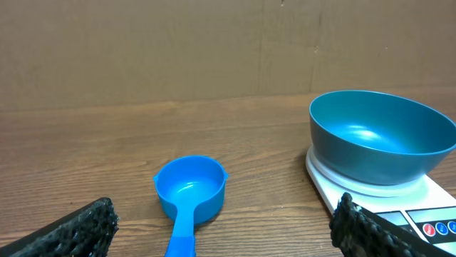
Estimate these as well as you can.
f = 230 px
From the camera's point of view, which way should the gripper move to reach the blue scoop @ 190,178, left or right?

Left.

If the arm reached for the image centre instead of the blue bowl @ 383,138, which way would it need to shift to reach the blue bowl @ 383,138, right or left?

Right.

